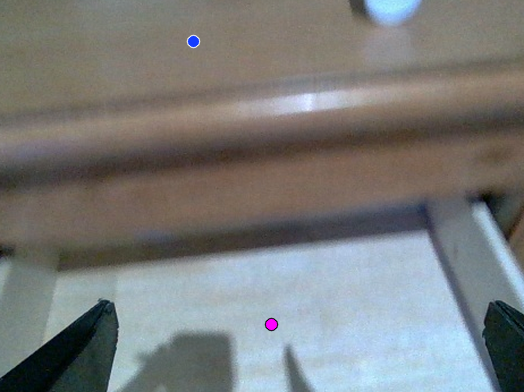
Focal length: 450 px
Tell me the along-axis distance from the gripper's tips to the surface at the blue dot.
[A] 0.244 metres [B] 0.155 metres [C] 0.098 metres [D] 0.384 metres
B
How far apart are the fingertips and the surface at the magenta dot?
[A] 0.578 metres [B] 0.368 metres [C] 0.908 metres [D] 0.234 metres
D
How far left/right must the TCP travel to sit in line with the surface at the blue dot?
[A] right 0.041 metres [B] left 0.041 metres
B
